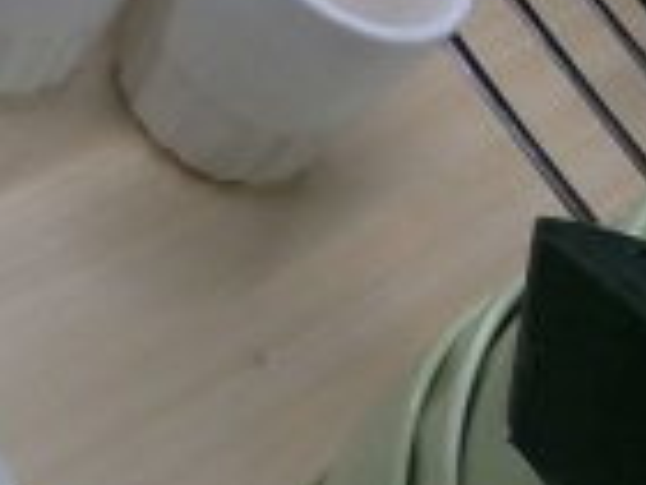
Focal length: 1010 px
distant one of pixel (399, 187), pixel (288, 53): pixel (399, 187)
camera range to pixel (76, 210) (inches): 9.2
sensor-to-pixel (380, 482) distance (inches): 6.9
range to pixel (209, 154) (inches): 9.7
dist pixel (182, 413) to pixel (288, 53) (inches): 3.3
camera range to pixel (182, 413) (inches): 8.9
depth reading for pixel (186, 445) (inches): 8.7
direct distance pixel (380, 482)–pixel (399, 187) (inches): 5.4
